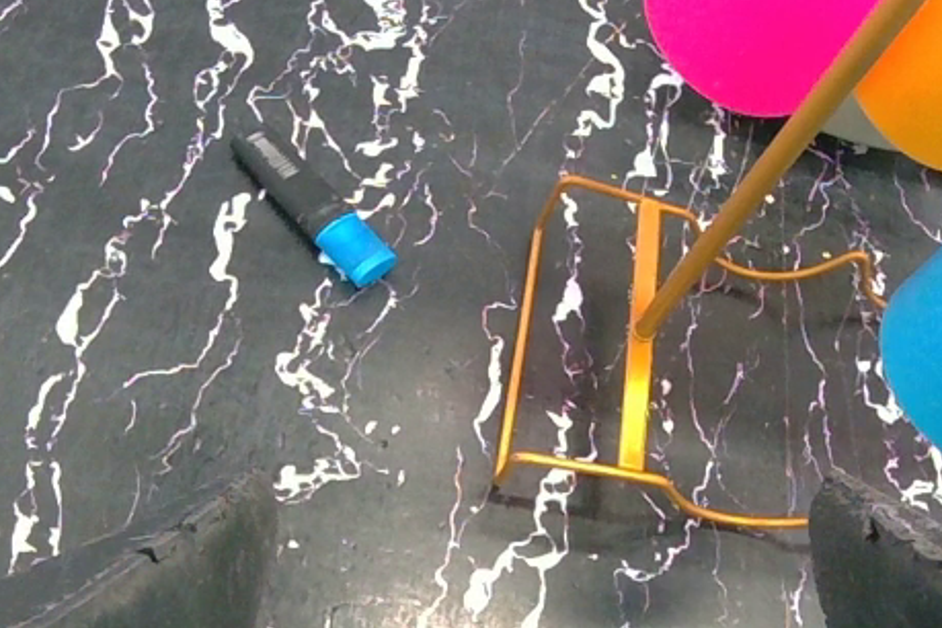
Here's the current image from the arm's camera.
Q: Would lifting the rack at <626, 471> straight up in the picture leave it on the right side of the image?
A: yes
Q: Pushing it away from the image centre, which direction does the blue-capped marker at <296, 187> go: left or right?
A: left
